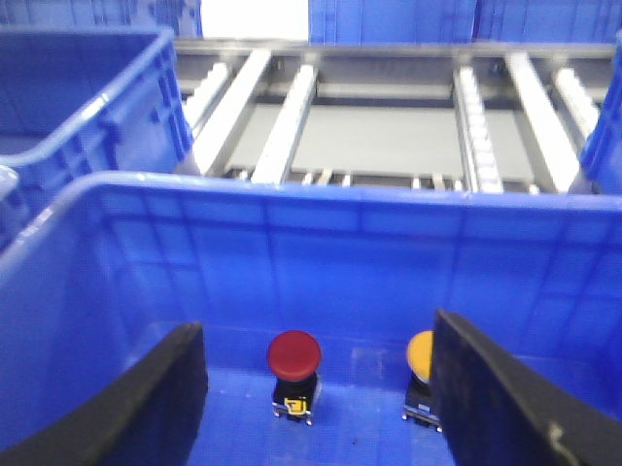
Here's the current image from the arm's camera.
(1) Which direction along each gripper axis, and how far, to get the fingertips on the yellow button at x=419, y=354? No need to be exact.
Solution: right 7 cm; down 13 cm; forward 18 cm
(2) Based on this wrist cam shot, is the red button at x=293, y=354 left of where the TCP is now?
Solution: yep
